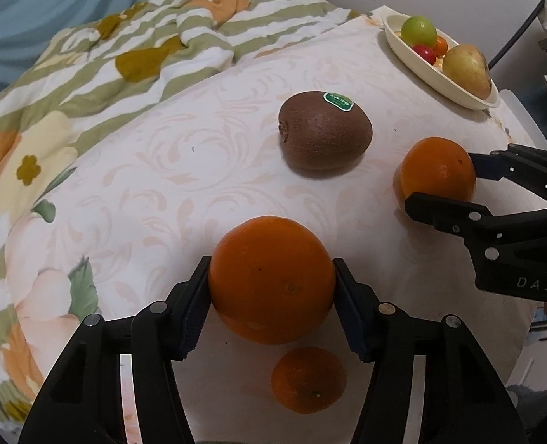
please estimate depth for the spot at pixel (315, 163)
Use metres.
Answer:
From the viewpoint of this photo, the spot at pixel (315, 163) is 0.133 m away.
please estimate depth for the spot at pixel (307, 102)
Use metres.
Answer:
From the viewpoint of this photo, the spot at pixel (307, 102) is 0.122 m away.
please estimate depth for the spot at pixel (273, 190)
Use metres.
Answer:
From the viewpoint of this photo, the spot at pixel (273, 190) is 0.146 m away.
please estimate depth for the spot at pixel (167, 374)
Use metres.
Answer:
From the viewpoint of this photo, the spot at pixel (167, 374) is 0.050 m away.
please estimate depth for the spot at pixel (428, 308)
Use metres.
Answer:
From the viewpoint of this photo, the spot at pixel (428, 308) is 0.129 m away.
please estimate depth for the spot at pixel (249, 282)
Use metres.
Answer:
From the viewpoint of this photo, the spot at pixel (249, 282) is 0.085 m away.
